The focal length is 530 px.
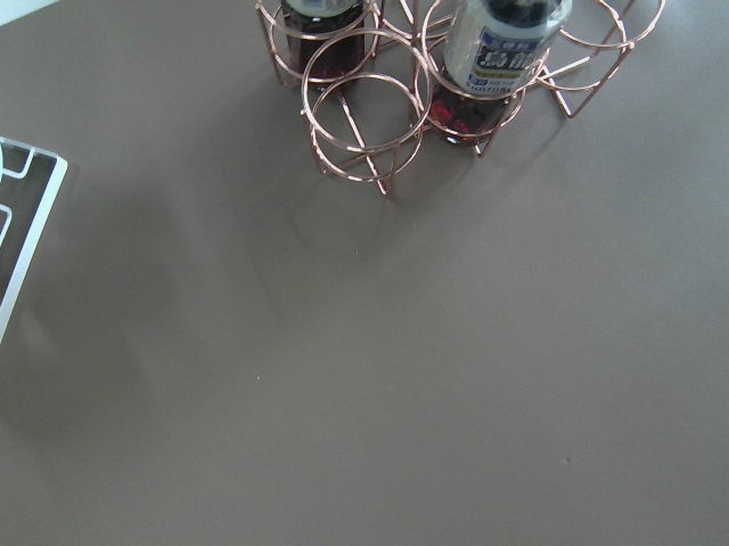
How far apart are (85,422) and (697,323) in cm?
50.8

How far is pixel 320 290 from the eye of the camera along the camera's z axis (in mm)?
444

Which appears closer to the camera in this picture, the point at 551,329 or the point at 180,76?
the point at 551,329

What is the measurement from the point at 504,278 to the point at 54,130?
41.1 cm

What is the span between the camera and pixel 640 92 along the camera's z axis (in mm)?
471

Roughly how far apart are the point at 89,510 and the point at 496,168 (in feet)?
1.429

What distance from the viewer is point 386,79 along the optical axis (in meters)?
0.464

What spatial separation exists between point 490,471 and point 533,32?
1.047 feet

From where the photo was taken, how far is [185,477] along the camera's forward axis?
42.1 cm

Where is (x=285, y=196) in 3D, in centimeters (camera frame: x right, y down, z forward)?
(-6.9, -6.9, 45.6)

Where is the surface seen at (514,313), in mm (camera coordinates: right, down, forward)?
(125, 31, 442)

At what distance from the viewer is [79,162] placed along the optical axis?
0.459 m

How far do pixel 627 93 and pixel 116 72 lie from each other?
0.455m

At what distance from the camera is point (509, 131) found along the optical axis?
465 mm

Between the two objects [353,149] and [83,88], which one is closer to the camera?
[353,149]

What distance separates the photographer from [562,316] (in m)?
0.442

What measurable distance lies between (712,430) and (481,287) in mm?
217

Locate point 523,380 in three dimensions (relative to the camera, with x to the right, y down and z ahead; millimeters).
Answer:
(129, 85, 433)

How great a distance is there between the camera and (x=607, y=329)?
0.440m

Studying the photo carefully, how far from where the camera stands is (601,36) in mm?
479
